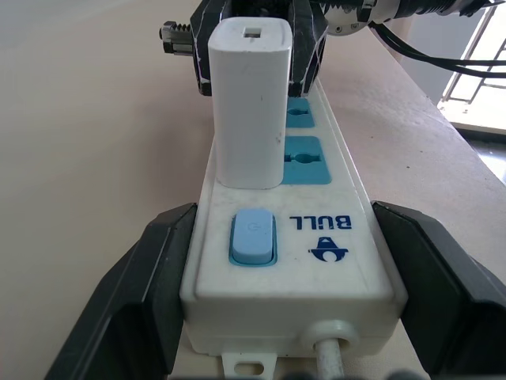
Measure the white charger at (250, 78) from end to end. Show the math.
True span ≈ 5.4 cm
Endpoints: (250, 17), (250, 188)
Apparent span = 188 - 17 = 171 px
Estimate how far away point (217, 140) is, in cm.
9.9
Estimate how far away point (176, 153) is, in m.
0.18
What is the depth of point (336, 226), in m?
0.09
